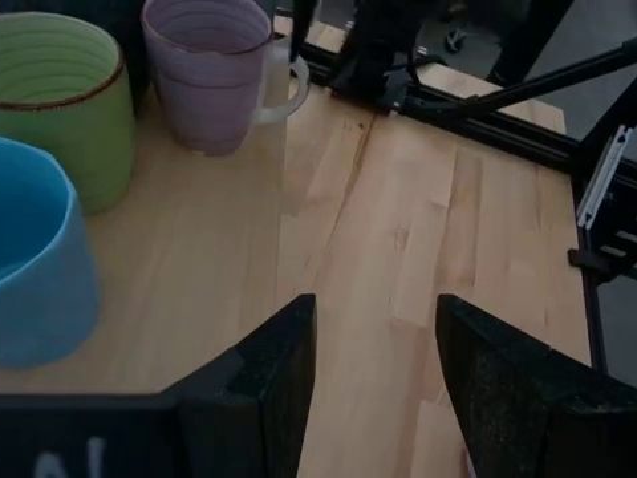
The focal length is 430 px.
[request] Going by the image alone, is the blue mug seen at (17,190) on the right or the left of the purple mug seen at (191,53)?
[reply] left
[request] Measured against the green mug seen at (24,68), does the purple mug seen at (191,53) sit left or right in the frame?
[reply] right
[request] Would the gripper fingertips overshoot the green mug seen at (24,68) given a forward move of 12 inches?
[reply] yes
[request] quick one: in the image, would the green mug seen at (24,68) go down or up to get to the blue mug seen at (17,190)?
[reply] down
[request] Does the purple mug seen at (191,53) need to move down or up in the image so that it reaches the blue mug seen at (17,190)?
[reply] down
